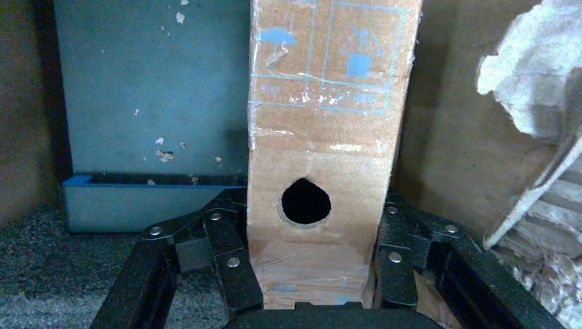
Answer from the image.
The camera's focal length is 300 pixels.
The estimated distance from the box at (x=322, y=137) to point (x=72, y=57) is 0.182 meters.
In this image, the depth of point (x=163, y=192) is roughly 0.205 meters.
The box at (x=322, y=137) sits 0.103 meters from the camera.
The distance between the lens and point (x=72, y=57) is 0.187 meters.
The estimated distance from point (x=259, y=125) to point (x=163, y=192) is 0.133 meters.
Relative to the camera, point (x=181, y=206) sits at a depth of 0.208 meters.
